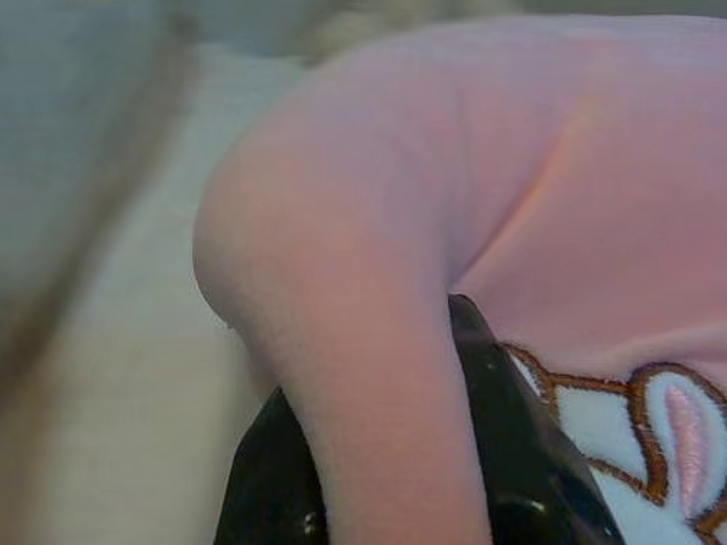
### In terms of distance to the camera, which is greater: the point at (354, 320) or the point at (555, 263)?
The point at (555, 263)

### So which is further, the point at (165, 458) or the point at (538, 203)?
The point at (165, 458)

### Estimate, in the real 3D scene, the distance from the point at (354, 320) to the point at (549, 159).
Around 2.7 in

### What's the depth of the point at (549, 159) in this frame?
Around 4.4 in

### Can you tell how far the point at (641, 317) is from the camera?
Around 4.3 in

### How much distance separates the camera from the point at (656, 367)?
Around 4.2 in

